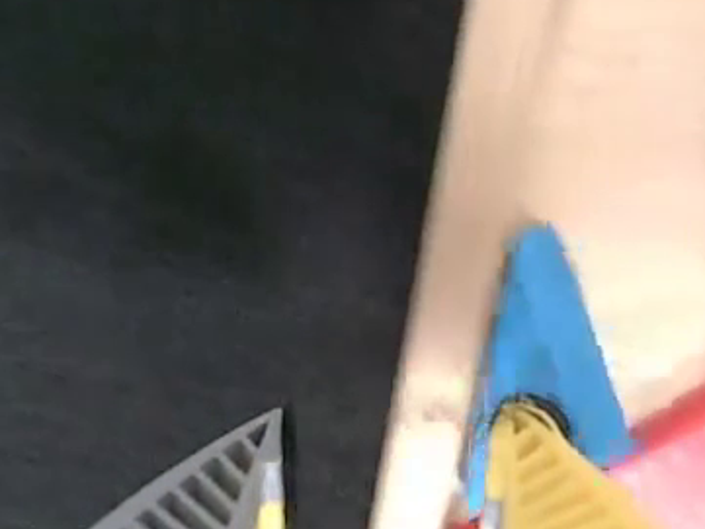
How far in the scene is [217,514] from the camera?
4.13 inches

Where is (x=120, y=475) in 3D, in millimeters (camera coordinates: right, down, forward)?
(-40, 37, 152)

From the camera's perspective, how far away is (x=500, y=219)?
0.125m

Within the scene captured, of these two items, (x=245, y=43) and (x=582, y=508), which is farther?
(x=245, y=43)

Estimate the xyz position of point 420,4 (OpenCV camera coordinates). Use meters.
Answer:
(0.009, -0.035, 0.121)

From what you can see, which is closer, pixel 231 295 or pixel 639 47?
pixel 639 47

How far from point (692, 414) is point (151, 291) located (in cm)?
8.5

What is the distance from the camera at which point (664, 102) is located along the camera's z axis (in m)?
0.117

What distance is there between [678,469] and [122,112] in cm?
10.0

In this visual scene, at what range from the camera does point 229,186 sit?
133 mm

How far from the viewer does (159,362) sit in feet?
0.472

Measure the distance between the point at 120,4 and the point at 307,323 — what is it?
54 mm

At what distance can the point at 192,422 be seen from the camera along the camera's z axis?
0.484 ft

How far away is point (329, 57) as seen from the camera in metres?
0.125

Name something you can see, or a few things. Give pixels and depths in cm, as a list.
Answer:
- tray (497, 137): 12.1 cm

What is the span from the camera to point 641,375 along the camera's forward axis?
0.443 feet

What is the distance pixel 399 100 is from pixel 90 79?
0.045 metres
